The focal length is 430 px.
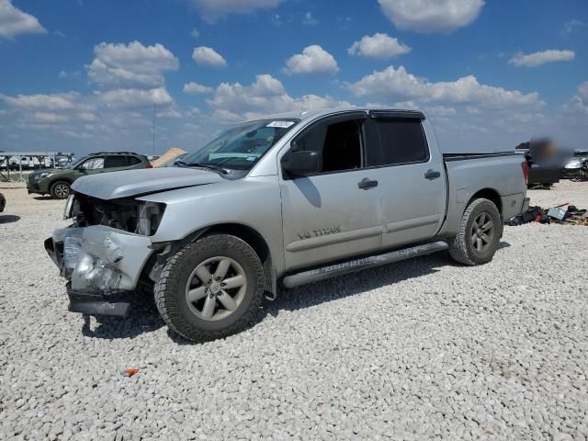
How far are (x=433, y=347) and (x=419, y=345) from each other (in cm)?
10

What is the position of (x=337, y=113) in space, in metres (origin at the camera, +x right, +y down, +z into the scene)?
(0.44, -1.07, 4.30)

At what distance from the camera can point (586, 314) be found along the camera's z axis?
392cm

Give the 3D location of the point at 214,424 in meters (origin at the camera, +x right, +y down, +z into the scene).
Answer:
(-0.46, 1.19, 2.49)

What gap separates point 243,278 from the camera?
356cm

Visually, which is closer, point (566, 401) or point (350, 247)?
point (566, 401)

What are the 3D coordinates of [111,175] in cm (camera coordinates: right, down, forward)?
(-166, -41, 391)

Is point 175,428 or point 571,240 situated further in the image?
point 571,240

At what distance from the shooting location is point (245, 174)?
3.71 metres

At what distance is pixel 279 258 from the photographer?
3773mm

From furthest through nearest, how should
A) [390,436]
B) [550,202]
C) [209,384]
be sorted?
[550,202]
[209,384]
[390,436]

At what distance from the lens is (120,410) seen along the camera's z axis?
264 centimetres

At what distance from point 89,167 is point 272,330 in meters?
13.7

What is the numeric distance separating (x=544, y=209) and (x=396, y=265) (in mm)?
5424

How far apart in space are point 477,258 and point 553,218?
4516mm

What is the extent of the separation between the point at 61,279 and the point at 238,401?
3.48 m

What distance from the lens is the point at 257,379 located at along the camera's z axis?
2.96 meters

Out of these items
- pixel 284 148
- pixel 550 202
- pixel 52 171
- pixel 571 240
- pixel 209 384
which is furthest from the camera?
pixel 52 171

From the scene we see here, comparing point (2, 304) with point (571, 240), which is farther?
point (571, 240)

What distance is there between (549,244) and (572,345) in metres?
3.98

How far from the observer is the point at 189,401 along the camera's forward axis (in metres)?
2.73

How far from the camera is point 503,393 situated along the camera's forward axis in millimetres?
2727

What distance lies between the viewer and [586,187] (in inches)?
704
